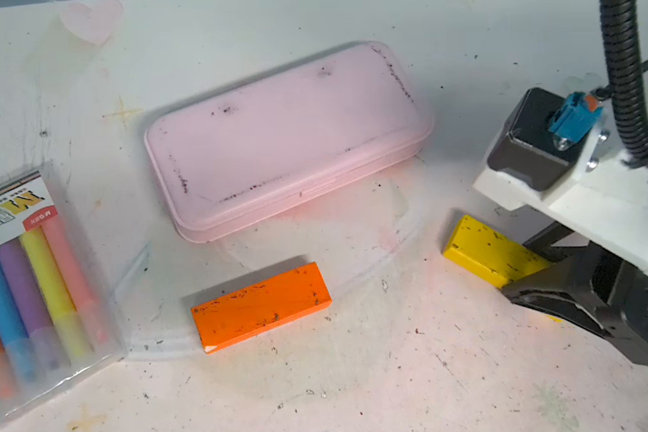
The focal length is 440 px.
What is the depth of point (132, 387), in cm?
28.1
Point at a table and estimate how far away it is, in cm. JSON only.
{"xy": [396, 421], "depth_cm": 28.1}
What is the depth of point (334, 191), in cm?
33.1
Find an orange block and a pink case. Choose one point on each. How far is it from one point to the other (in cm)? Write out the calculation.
Orange block: at (262, 306), depth: about 28.6 cm
Pink case: at (288, 136), depth: about 30.9 cm
Difference in the image plane: about 11.1 cm
Depth difference = 30.9 - 28.6 = 2.3 cm
Straight-line distance = sqrt(difference in the image plane^2 + depth difference^2) = sqrt(11.1^2 + 2.3^2) = 11.3 cm
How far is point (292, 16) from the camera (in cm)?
38.3
